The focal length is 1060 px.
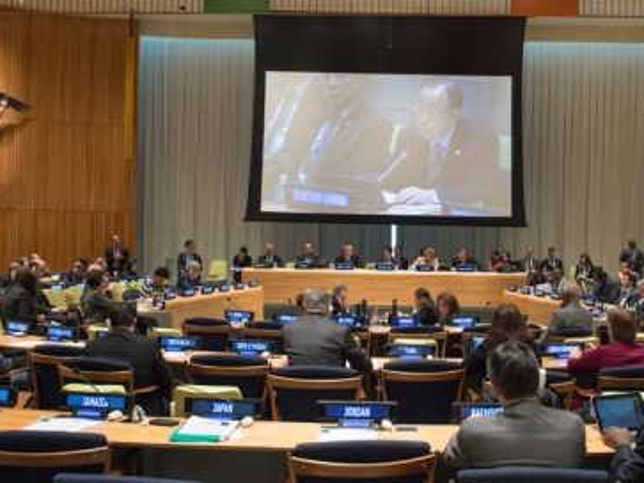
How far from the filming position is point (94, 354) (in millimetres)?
7184

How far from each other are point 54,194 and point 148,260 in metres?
2.91

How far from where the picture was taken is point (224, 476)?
222 inches

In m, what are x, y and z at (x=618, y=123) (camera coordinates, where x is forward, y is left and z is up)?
(24.15, -6.85, 2.74)

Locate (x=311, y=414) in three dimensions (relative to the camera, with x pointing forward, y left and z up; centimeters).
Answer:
(669, 7, -109)

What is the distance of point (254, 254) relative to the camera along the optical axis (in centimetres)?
2538

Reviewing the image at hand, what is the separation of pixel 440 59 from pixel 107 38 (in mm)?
7378

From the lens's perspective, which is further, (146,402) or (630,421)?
(146,402)

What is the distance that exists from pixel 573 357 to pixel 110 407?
3293 mm

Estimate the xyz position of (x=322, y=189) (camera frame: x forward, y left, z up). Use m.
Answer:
(22.35, -0.01, 1.10)

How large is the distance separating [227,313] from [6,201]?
12305mm

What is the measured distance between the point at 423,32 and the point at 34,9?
26.9ft

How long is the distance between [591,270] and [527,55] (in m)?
7.92

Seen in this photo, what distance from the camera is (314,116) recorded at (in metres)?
22.5

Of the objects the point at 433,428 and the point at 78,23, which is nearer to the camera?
the point at 433,428

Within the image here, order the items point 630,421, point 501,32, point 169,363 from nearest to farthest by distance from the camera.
point 630,421, point 169,363, point 501,32

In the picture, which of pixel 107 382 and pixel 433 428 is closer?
pixel 433 428

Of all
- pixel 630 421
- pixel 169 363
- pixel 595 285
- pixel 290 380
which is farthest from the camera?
pixel 595 285

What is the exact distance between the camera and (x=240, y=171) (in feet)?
82.6

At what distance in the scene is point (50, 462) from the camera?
4.48 m

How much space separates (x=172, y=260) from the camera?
80.8 feet

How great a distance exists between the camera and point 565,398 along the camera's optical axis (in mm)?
6917

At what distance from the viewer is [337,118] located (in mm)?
22462
